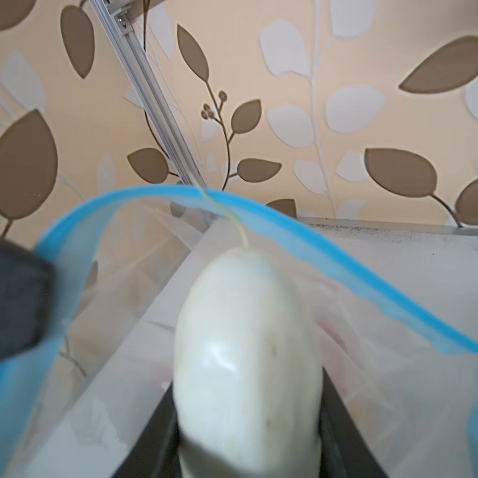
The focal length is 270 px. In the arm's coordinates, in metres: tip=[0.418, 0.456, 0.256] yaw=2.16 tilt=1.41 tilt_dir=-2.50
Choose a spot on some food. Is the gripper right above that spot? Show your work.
Food: pixel (247, 352)
Spot straight below the gripper: (244, 385)
Gap right in the picture ≈ 0.011 m
Gap up in the picture ≈ -0.009 m (measured in the arm's xy plane; from this camera angle, the point appears above the landing spot)
Picture right, in the arm's axes = (cos(yaw), sin(yaw)) = (cos(2.16), sin(2.16)) = (-0.556, 0.831)
Picture up, in the arm's axes = (-sin(yaw), cos(yaw)) = (-0.831, -0.556)
Move = gap right × picture right + gap up × picture up = 0.011 × (-0.556, 0.831) + (-0.009) × (-0.831, -0.556) = (0.001, 0.014) m
Goal = tip + move = (0.418, 0.456) + (0.001, 0.014) = (0.419, 0.470) m
Distance to move = √(0.001² + 0.014²) = 0.014 m
Lined up (within 0.02 m)? 0.014 < 0.02, so yes
